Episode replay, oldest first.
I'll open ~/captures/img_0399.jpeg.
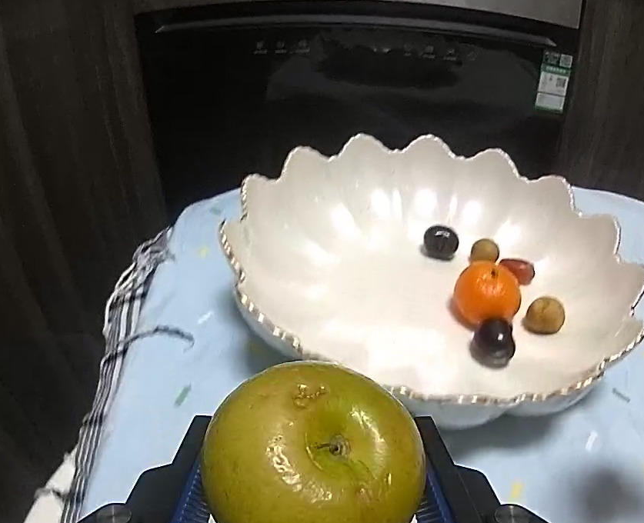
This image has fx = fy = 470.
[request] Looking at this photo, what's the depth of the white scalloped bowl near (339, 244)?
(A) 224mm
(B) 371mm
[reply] (B)
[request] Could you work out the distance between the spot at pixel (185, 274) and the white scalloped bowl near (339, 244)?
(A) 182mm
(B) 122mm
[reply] (B)
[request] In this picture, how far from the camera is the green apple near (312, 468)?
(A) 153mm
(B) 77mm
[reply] (B)
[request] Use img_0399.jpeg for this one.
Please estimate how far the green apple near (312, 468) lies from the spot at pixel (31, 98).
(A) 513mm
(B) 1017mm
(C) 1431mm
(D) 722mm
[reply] (A)
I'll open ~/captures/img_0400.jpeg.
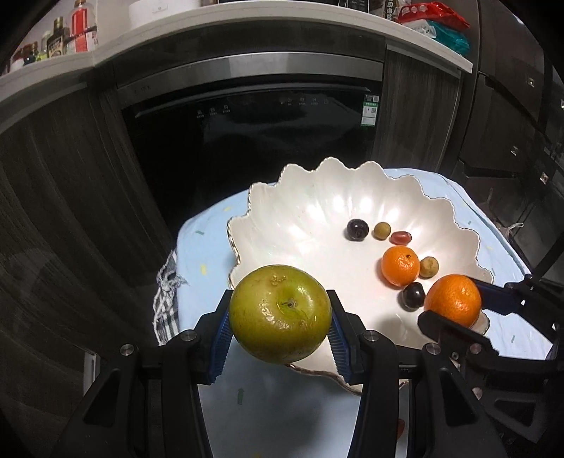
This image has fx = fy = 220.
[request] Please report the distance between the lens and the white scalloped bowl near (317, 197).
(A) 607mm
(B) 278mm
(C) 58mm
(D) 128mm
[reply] (B)
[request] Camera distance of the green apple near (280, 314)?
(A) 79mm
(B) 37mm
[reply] (A)
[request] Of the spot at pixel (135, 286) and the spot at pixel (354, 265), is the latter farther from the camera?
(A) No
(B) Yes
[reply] (A)
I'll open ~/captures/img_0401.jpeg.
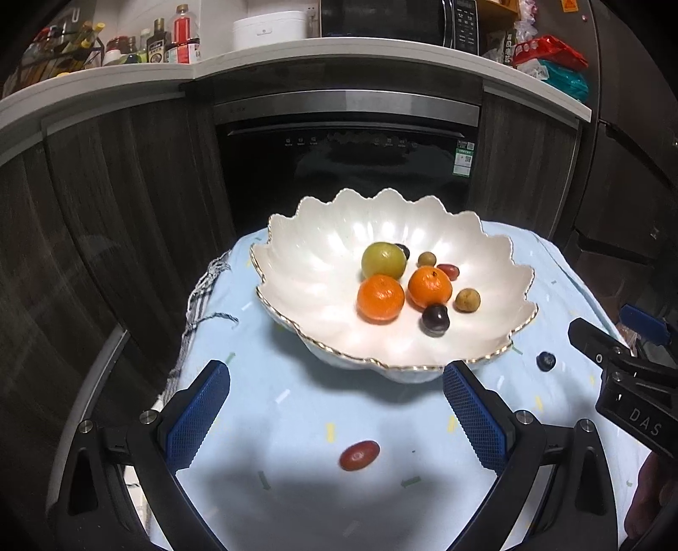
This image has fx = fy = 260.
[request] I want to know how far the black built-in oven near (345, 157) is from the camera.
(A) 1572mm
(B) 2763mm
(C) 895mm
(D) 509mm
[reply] (D)
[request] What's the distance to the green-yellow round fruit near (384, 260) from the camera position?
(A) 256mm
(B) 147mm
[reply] (A)
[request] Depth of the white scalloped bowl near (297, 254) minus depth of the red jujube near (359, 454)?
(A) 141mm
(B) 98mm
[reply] (A)
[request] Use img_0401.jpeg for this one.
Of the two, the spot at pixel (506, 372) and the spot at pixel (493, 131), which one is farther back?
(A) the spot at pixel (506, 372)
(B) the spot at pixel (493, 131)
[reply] (B)
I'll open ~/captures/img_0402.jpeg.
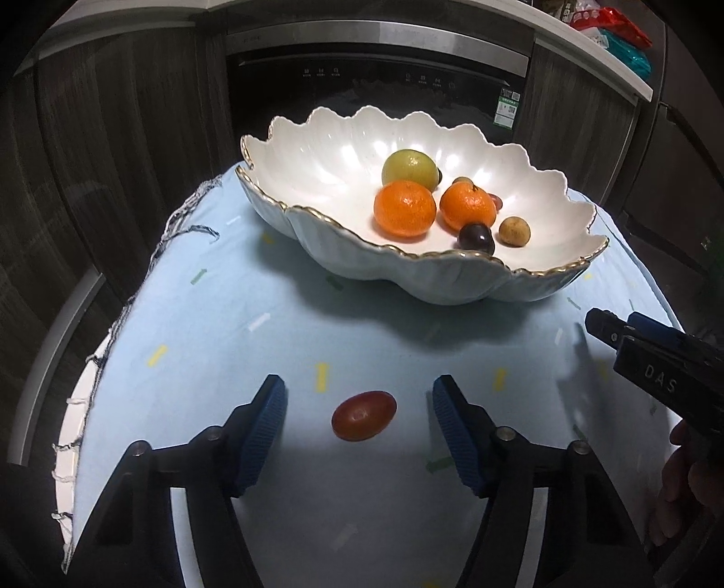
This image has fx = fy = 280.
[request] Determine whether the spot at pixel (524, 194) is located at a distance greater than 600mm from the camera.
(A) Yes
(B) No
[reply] (B)
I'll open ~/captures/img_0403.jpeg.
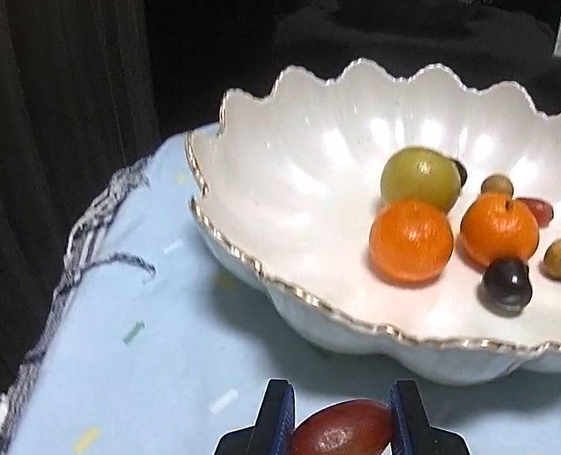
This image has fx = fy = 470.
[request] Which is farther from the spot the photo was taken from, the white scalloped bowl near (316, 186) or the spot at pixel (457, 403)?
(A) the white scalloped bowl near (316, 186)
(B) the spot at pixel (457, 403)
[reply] (A)
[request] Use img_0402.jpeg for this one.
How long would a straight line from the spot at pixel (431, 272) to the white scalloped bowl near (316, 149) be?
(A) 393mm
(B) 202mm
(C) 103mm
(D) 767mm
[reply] (B)
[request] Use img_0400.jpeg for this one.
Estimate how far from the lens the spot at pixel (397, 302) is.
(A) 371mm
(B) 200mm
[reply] (B)
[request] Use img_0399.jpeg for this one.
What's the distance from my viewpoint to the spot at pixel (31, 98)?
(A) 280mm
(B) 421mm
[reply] (B)
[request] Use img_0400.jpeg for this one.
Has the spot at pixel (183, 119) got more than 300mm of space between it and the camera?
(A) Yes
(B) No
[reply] (A)
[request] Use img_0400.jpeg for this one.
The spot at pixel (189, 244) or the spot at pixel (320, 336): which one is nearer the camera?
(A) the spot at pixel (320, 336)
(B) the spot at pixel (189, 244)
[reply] (A)
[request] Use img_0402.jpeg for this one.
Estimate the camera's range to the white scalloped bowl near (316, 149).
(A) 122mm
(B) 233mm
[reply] (B)
